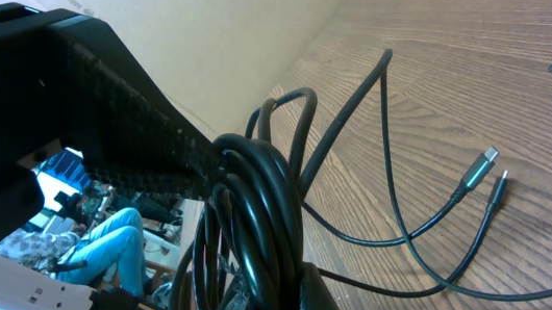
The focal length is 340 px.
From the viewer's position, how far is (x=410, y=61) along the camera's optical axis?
19.27 inches

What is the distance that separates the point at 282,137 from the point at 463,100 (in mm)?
385

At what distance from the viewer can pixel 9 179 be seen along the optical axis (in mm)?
124

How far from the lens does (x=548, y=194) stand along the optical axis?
0.24m

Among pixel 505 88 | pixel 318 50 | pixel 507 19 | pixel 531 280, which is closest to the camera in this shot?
pixel 531 280

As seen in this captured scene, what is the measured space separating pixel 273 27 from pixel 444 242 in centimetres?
76.9

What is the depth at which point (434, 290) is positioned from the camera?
0.27 m

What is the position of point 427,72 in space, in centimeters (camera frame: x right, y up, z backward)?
(20.3, 11.1, -44.3)

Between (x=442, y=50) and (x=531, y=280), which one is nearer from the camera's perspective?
(x=531, y=280)

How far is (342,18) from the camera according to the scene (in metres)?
0.84

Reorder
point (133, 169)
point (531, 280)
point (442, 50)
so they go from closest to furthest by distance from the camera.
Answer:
point (133, 169)
point (531, 280)
point (442, 50)

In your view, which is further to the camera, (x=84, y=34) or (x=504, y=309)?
(x=504, y=309)

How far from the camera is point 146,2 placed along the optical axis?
834mm

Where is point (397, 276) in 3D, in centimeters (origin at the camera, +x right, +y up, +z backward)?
(11.1, -11.1, -30.4)

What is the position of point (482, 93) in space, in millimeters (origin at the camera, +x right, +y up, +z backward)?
(220, 66, -349)

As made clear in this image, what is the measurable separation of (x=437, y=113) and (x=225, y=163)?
0.35 m

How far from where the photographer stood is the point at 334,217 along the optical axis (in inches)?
16.57

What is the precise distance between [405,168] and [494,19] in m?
0.22

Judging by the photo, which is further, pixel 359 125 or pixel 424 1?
pixel 424 1

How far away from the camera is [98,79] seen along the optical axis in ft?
0.37

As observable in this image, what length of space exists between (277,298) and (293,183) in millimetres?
30

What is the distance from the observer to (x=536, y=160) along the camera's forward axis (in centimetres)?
26.5

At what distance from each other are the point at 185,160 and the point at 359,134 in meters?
0.40
